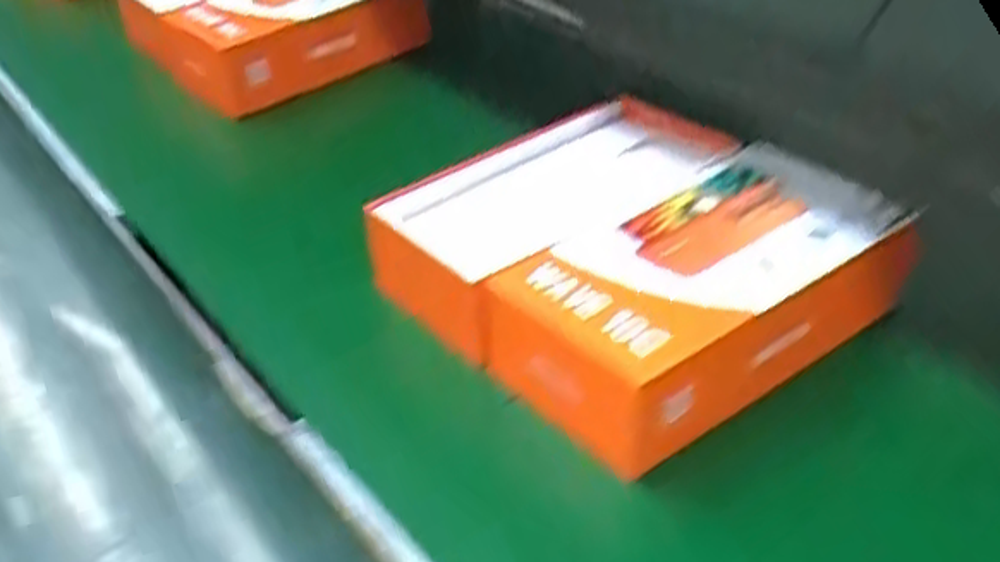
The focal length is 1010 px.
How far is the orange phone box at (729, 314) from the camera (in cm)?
48.4
